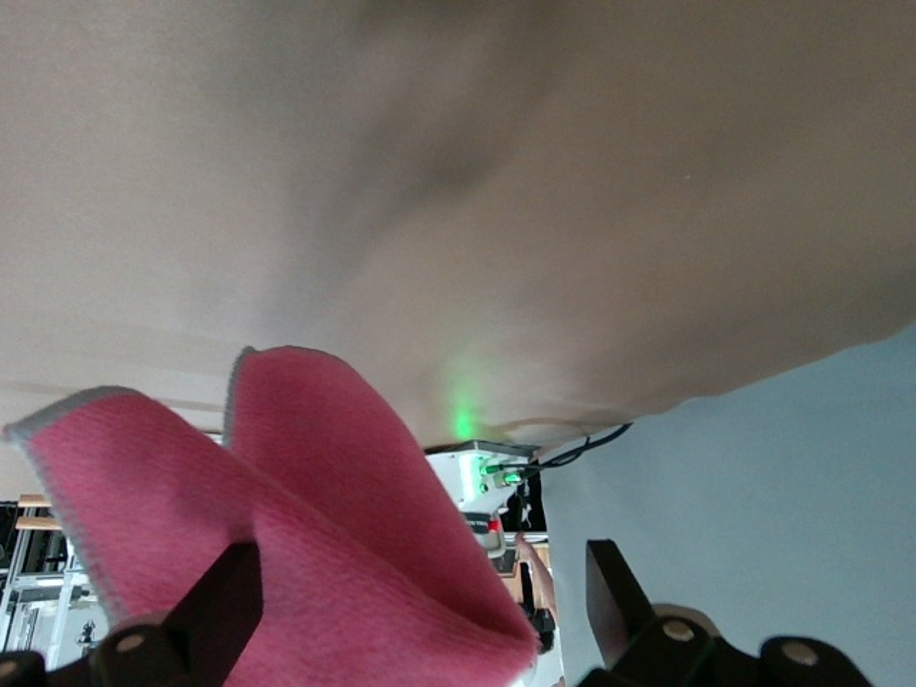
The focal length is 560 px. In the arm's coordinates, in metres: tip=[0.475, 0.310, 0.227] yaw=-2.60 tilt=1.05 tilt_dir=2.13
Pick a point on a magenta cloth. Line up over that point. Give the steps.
Magenta cloth: pixel (382, 590)
Spot straight below the gripper: (416, 30)
Error right in the picture ≈ -0.012 m
Error up in the picture ≈ -0.003 m
Picture right, in the arm's axes = (cos(yaw), sin(yaw)) = (cos(-2.60), sin(-2.60)) = (-0.857, -0.516)
Picture up, in the arm's axes = (-sin(yaw), cos(yaw)) = (0.516, -0.857)
Move = error right × picture right + error up × picture up = -0.012 × (-0.857, -0.516) + (-0.003) × (0.516, -0.857) = (0.009, 0.009) m
Target = tip + move = (0.475, 0.310) + (0.009, 0.009) = (0.484, 0.319) m
Length of the move = √(0.009² + 0.009²) = 0.013 m
Already lined up (within 0.02 m)? 0.013 < 0.02, so yes
